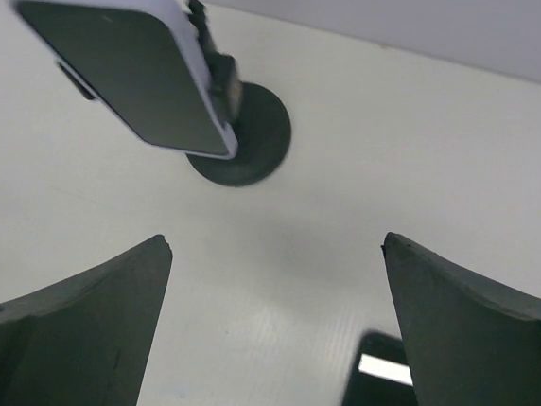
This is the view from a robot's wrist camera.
What's the distance from my viewpoint to the surface at (413, 62)? about 15.3 inches
Say which is nearer to the lens: the surface at (200, 77) or the surface at (61, 230). the surface at (200, 77)
How far away from the viewer does the surface at (216, 309) sit? about 14.0 inches
